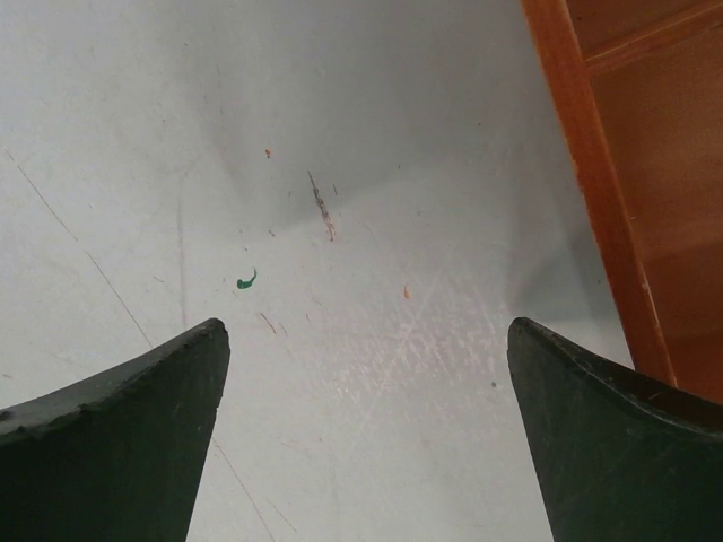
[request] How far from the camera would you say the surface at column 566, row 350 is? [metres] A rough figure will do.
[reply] 0.11 metres, roughly.
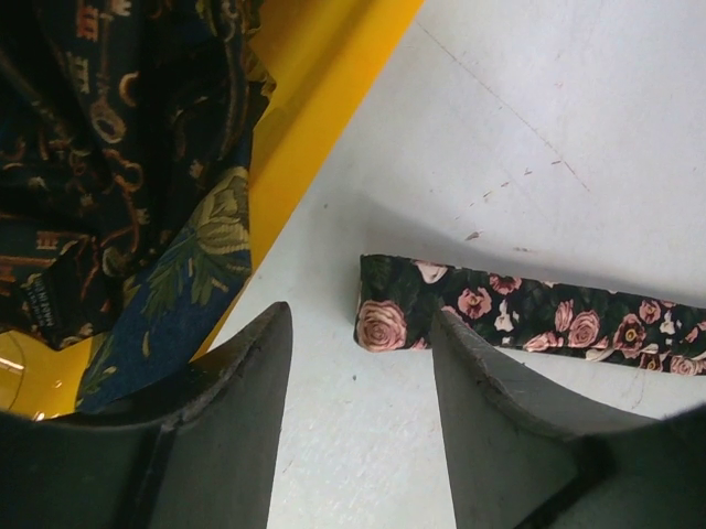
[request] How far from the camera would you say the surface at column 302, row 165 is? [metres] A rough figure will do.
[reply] 0.12 metres, roughly.
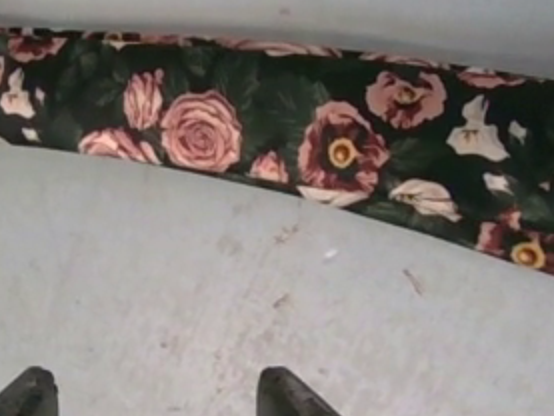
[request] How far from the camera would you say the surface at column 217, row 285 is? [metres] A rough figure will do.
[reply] 0.25 metres, roughly.
